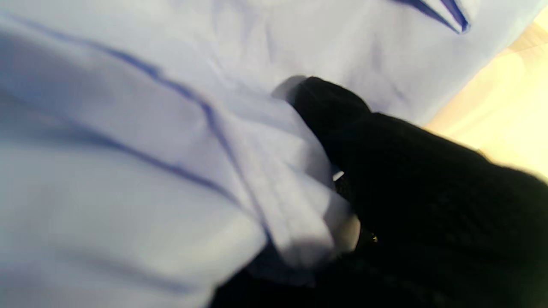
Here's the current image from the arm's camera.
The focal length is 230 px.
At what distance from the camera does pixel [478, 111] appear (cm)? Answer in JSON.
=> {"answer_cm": 32}
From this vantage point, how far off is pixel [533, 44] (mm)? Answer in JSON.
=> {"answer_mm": 395}
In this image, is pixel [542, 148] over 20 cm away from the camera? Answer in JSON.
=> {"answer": true}
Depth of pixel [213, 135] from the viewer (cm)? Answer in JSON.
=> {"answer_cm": 9}
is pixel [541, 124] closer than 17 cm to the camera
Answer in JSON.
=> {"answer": false}
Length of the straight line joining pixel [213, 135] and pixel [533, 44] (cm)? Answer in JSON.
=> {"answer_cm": 59}
